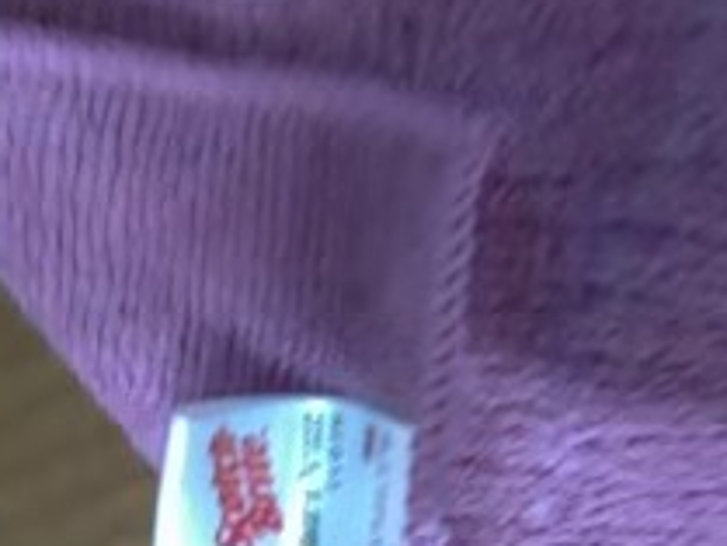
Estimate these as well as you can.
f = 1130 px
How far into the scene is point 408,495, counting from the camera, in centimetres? 12.8
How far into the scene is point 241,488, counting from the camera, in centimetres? 13.4
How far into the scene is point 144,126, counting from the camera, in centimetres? 13.6
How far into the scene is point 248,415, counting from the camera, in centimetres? 13.4
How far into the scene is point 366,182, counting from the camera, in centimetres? 13.3
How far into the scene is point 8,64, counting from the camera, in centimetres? 13.7
